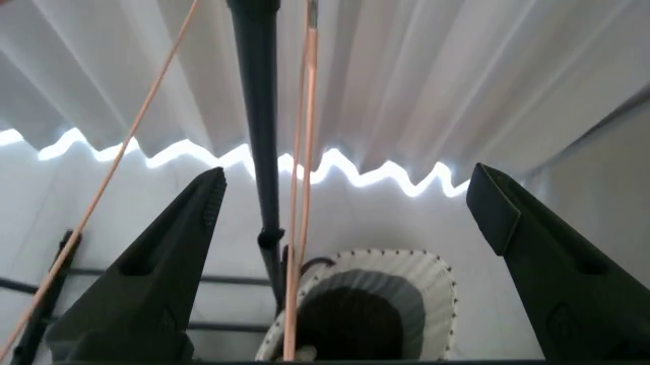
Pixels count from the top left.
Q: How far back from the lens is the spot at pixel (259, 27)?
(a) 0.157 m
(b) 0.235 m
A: (a) 0.157 m
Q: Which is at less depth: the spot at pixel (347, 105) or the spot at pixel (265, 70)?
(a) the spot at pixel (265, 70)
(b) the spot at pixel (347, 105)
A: (a) the spot at pixel (265, 70)
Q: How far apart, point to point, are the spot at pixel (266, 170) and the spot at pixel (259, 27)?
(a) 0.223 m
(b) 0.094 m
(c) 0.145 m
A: (c) 0.145 m
